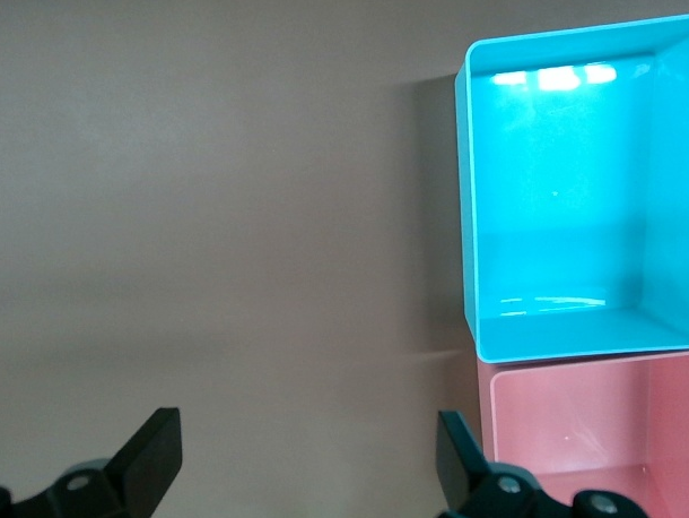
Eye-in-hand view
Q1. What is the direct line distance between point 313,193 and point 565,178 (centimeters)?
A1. 29.7 cm.

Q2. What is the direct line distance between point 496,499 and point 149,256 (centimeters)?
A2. 53.5 cm.

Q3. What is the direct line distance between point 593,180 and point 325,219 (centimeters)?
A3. 31.9 cm.

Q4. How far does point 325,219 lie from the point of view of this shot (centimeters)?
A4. 53.3 cm.

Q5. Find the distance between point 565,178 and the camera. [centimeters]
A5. 51.2 cm.

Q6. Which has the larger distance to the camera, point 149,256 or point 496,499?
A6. Point 149,256.

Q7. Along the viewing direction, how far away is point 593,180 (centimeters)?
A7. 51.1 cm.

